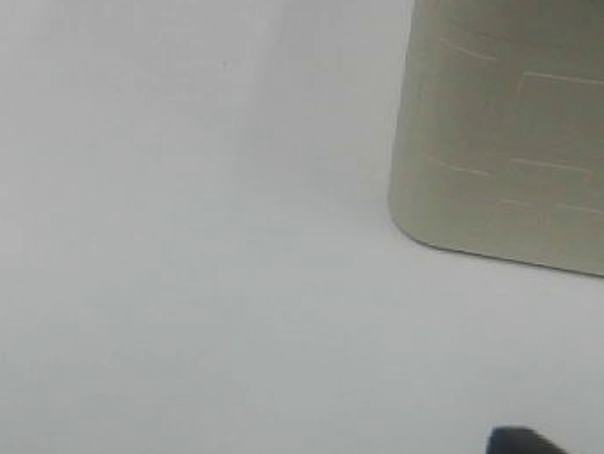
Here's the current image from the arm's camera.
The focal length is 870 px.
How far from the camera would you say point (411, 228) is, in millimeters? 485 millimeters
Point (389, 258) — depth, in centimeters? 48 centimeters
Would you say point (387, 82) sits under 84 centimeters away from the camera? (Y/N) Y
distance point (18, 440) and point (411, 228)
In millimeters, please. 235 millimeters
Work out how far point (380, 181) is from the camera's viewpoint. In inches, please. 21 inches
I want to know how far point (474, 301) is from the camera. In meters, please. 0.47 meters
